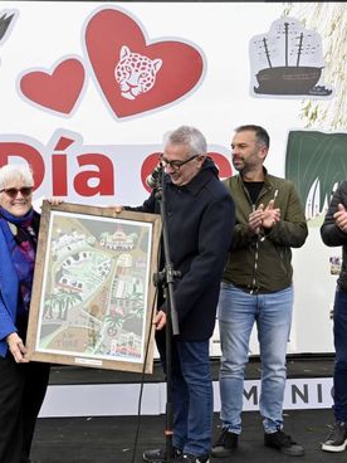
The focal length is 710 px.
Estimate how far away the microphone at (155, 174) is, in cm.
279.9
